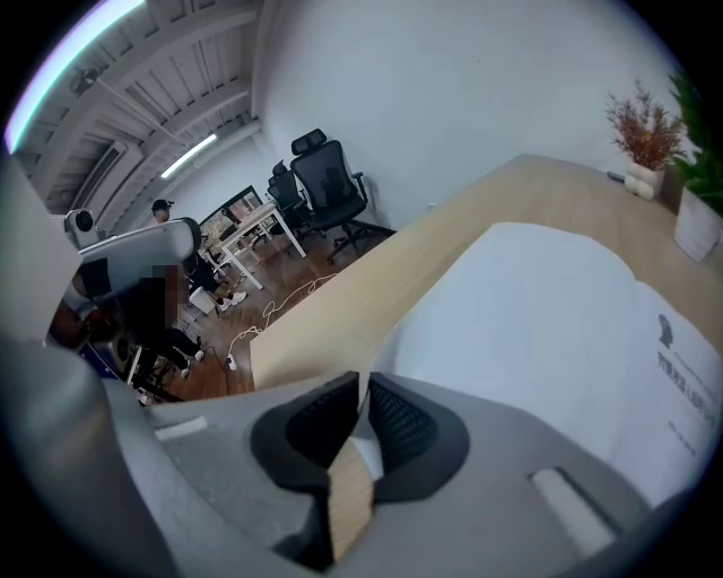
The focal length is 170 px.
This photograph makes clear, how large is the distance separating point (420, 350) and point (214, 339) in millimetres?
2789

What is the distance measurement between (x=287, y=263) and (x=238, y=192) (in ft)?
9.591

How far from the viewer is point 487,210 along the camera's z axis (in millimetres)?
221

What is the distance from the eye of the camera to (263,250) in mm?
3176

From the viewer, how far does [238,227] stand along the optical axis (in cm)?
164.0

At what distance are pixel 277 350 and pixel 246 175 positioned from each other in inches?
193.03

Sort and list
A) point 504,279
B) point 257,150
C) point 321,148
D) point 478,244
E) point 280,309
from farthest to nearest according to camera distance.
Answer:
point 257,150
point 280,309
point 321,148
point 478,244
point 504,279

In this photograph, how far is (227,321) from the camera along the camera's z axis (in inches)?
78.80

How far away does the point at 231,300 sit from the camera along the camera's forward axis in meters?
2.235

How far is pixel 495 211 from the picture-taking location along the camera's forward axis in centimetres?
21.3

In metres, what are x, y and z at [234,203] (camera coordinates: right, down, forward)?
(-3.155, -2.070, 3.352)

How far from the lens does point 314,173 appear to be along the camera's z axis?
1424 millimetres

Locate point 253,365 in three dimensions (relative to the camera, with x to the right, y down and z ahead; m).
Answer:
(-0.134, 0.095, 0.178)

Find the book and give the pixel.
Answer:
(542, 316)

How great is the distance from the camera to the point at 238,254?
3612mm

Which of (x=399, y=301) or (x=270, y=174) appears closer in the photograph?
(x=399, y=301)

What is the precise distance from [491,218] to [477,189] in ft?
0.450
